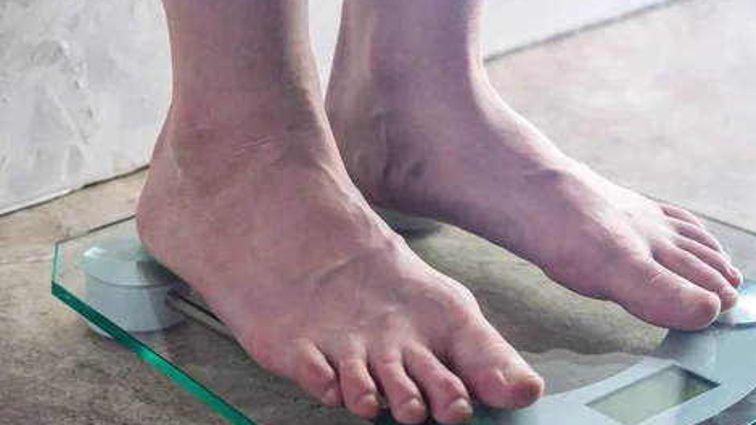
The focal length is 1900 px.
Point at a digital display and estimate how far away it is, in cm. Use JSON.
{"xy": [652, 395], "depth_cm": 82.2}
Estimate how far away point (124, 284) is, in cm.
89.5
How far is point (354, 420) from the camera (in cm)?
80.5
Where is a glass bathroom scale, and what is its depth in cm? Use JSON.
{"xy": [560, 334], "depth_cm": 88.3}
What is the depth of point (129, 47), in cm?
114.3
